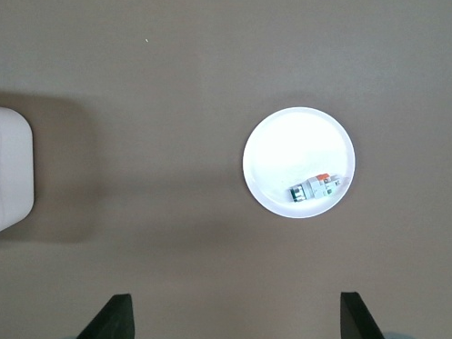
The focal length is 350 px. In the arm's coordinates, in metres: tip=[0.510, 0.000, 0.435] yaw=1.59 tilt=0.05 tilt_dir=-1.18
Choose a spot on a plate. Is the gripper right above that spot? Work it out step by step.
Plate: pixel (286, 146)
Where the gripper would land: (262, 172)
Offset right in the image ≈ 0.040 m
Offset up in the image ≈ 0.042 m
Image right, in the arm's axes = (cos(yaw), sin(yaw)) = (cos(1.59), sin(1.59)) = (-0.019, 1.000)
Image up, in the arm's axes = (-sin(yaw), cos(yaw)) = (-1.000, -0.019)
Move = offset right × image right + offset up × image up = 0.040 × (-0.019, 1.000) + 0.042 × (-1.000, -0.019) = (-0.043, 0.039) m
New position = tip + move = (0.510, 0.000) + (-0.043, 0.039) = (0.467, 0.039) m
Length of the move = √((-0.043)² + 0.039²) = 0.058 m
Lined up (within 0.02 m)? 0.058 ≥ 0.02, so no
